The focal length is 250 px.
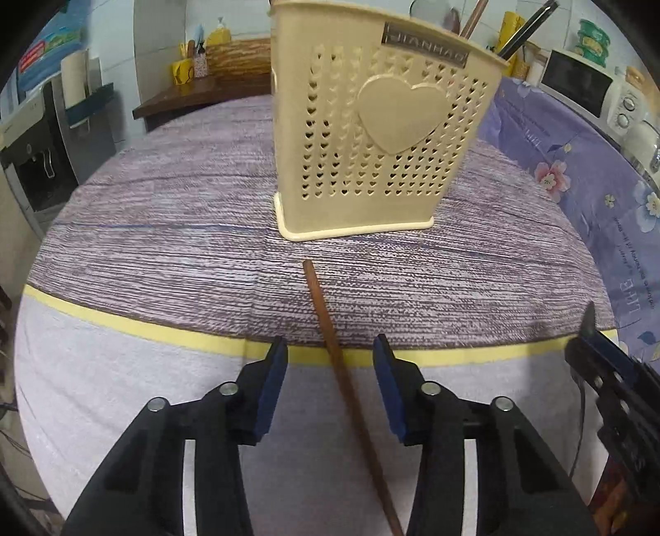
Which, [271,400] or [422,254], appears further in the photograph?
[422,254]

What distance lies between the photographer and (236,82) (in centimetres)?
54.3

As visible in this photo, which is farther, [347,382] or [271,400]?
[347,382]

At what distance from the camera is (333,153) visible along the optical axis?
0.433 ft

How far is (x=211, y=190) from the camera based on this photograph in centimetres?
20.9

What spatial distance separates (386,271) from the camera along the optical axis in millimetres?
175

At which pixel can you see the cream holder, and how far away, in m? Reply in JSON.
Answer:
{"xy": [383, 136], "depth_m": 0.126}

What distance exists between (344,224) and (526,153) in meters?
0.85

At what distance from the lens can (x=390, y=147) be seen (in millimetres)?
133

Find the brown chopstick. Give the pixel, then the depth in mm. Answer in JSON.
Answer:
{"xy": [330, 351], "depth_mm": 136}

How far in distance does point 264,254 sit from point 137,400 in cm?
13.0

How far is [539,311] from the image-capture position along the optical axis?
0.548ft

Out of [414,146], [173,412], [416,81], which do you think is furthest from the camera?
[414,146]

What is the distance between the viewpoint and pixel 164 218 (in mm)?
184

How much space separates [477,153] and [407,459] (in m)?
0.45

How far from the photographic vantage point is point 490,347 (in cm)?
14.5

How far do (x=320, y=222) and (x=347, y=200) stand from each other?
0.03 metres

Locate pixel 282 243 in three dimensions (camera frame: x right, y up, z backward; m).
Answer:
(-0.035, 0.024, -0.180)

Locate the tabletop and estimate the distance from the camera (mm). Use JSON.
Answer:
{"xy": [144, 264], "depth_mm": 155}

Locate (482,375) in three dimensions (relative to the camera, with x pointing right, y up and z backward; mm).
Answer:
(98, -64, -133)
